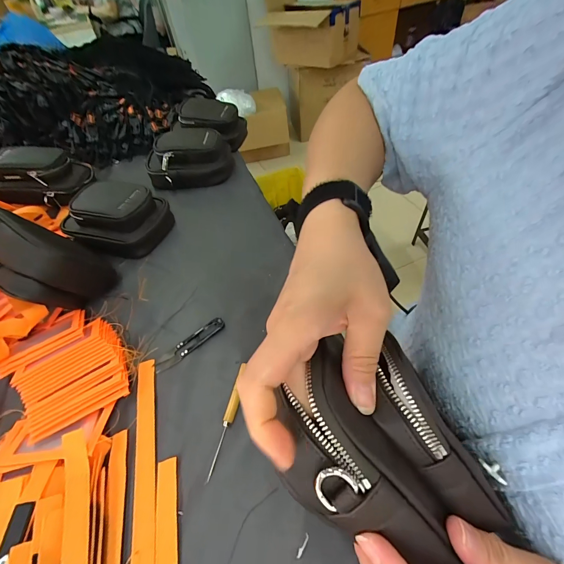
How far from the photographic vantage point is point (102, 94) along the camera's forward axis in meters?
0.69

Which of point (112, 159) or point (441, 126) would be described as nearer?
point (441, 126)

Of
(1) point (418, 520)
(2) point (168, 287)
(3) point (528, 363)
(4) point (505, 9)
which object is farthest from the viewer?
(2) point (168, 287)

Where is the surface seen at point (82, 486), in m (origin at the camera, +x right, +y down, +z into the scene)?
(-0.192, 0.197, 0.281)

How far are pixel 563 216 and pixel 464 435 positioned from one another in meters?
0.16

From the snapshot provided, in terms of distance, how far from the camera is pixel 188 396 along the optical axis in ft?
1.13

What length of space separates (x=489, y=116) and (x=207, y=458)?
0.39 meters

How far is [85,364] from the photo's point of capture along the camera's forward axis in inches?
13.94

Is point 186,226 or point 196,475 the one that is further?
point 186,226

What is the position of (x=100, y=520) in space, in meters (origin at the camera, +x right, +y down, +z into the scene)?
(-0.169, 0.222, 0.273)

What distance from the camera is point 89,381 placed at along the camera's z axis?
13.46 inches

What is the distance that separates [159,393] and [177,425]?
4.9 cm

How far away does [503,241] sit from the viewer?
0.645 feet

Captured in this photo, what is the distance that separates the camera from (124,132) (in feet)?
2.20

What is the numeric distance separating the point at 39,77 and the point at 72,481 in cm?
78.4

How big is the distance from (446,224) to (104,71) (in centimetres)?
90.3

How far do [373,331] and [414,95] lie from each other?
22.1 cm

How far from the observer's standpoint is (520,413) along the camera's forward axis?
183mm

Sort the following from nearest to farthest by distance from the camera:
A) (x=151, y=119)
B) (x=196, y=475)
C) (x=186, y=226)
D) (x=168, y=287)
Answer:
(x=196, y=475), (x=168, y=287), (x=186, y=226), (x=151, y=119)

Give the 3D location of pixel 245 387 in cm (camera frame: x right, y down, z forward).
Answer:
(-1.9, 5.5, 15.1)

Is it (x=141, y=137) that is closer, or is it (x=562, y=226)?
(x=562, y=226)

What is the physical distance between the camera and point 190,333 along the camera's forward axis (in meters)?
0.39

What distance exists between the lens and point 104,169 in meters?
0.69
